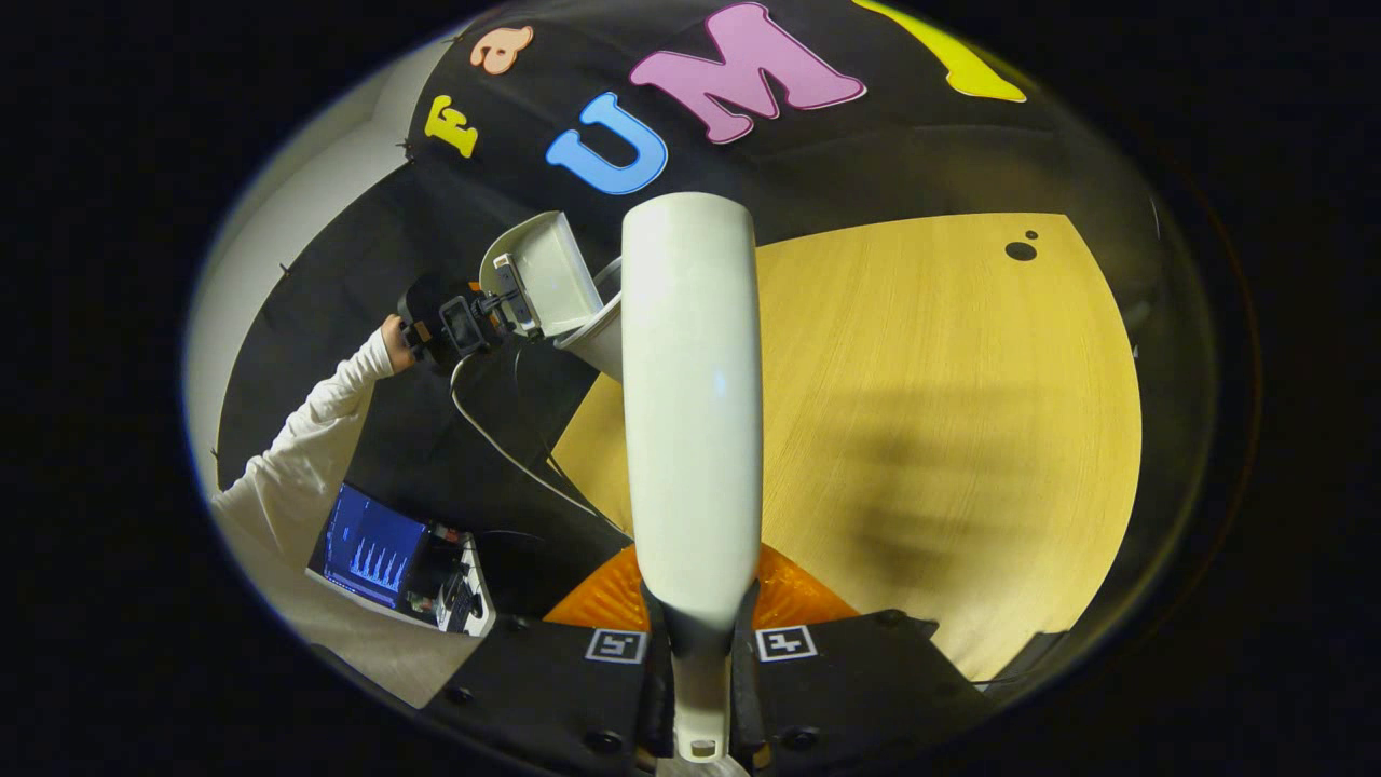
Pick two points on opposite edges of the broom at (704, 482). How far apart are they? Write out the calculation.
True size ≈ 3.7 cm
Edge pixels: (629, 486), (762, 480)
Apparent size = √((762 − 629)² + (486 − 480)²) = 133 px
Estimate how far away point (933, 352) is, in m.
0.368
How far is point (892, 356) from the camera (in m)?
0.408
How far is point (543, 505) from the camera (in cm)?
134.3
